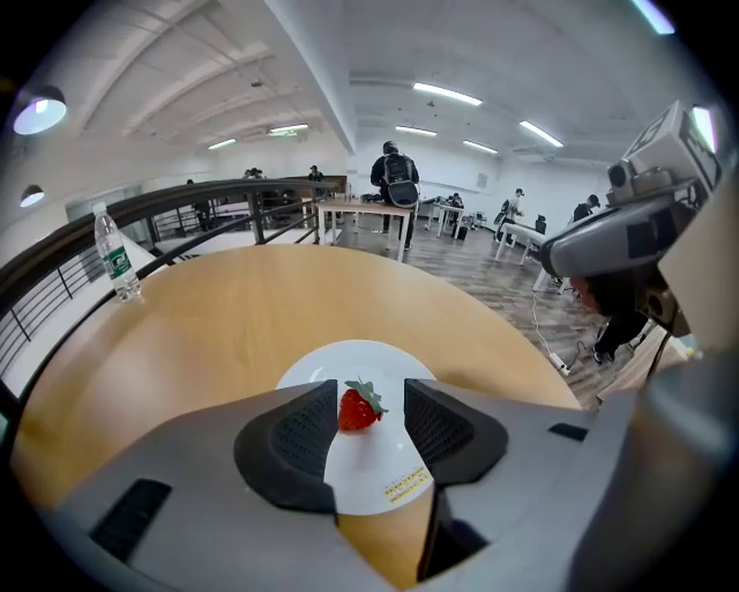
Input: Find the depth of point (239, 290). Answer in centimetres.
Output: About 27.8 cm from the camera.
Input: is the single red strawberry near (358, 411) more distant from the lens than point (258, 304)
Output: No
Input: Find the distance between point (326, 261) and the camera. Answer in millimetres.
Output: Point (326, 261) sits about 400 mm away.
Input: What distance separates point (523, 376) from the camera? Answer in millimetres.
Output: Close to 164 mm.
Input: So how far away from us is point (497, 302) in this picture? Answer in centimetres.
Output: It's roughly 176.6 cm from the lens.
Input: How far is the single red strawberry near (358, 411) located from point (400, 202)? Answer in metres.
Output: Roughly 2.002 m.
